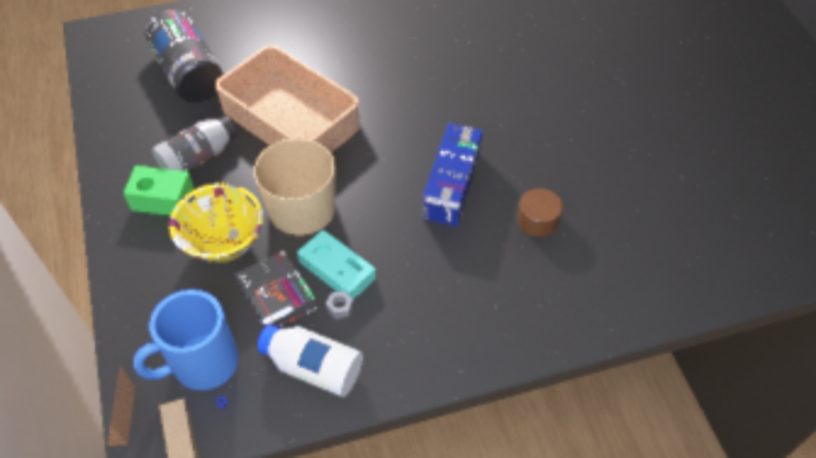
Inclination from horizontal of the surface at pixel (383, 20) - 0 degrees
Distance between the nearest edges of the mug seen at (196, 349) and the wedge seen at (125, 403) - 14 mm
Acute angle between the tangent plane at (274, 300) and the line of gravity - 89 degrees
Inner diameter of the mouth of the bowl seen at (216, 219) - 95 mm
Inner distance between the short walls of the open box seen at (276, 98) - 160 mm
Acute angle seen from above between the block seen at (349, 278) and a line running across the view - 42 degrees
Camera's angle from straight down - 37 degrees
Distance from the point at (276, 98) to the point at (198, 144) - 144 mm
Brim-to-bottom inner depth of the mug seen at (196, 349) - 84 mm
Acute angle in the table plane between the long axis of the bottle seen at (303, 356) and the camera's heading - 65 degrees
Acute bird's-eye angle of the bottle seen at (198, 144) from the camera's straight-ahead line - 50 degrees
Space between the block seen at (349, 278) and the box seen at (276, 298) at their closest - 13 mm
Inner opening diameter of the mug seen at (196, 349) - 61 mm
